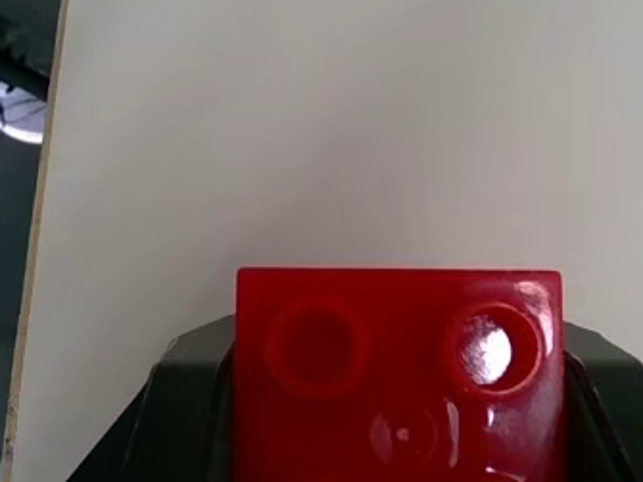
The camera is separated from the spot at (588, 425) by 69 mm.
From the look of it, the spot at (150, 135) is 125 mm from the camera.
The camera is separated from the spot at (404, 479) by 71 mm.
Comparing the spot at (450, 204) and the spot at (559, 419), the smaller distance from the camera belongs to the spot at (559, 419).
